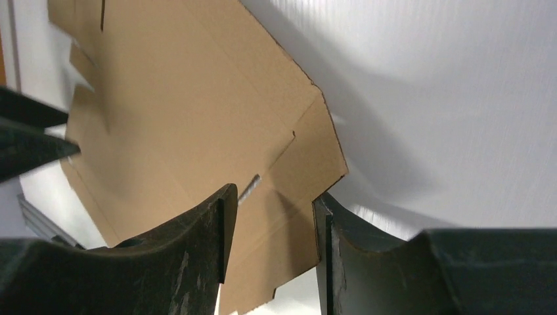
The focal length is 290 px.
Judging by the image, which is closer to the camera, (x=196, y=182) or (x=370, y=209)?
(x=370, y=209)

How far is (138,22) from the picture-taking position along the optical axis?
216 millimetres

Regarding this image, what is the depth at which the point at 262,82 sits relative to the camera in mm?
164

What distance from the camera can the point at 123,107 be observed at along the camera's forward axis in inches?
10.33

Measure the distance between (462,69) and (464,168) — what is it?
0.04 metres

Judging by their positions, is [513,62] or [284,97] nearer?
[513,62]

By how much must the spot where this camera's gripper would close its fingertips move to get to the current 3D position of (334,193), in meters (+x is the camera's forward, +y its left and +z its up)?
(0.012, -0.035, -0.003)

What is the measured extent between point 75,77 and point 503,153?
37.7cm

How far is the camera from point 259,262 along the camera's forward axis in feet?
0.68

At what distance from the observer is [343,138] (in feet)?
0.49

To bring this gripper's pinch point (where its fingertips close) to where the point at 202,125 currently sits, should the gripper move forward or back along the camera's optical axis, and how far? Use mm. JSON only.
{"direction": "forward", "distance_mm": 55}

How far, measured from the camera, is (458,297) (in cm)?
3.2

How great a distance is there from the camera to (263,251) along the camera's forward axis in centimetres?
20.2

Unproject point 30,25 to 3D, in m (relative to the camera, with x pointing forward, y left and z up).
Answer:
(0.341, 0.305, 0.157)

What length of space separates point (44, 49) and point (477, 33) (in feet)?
1.42

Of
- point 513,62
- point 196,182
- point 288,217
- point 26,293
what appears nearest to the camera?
point 26,293

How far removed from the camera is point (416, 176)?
0.13 metres

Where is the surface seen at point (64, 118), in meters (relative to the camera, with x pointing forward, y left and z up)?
(0.333, 0.258, 0.044)

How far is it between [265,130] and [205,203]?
69 millimetres

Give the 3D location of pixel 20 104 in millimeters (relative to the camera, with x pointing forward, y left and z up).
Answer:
(301, 281, 55)

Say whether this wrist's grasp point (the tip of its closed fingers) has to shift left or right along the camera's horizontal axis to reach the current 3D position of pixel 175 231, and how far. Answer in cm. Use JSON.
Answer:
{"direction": "left", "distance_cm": 2.7}

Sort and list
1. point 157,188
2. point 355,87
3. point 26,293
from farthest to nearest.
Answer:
point 157,188, point 355,87, point 26,293

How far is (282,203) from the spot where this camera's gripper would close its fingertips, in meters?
0.03

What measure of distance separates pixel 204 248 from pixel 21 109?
1.106ft

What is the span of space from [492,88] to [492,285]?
0.349 feet

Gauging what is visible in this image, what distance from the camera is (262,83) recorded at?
165 millimetres

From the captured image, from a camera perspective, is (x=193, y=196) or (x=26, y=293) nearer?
(x=26, y=293)
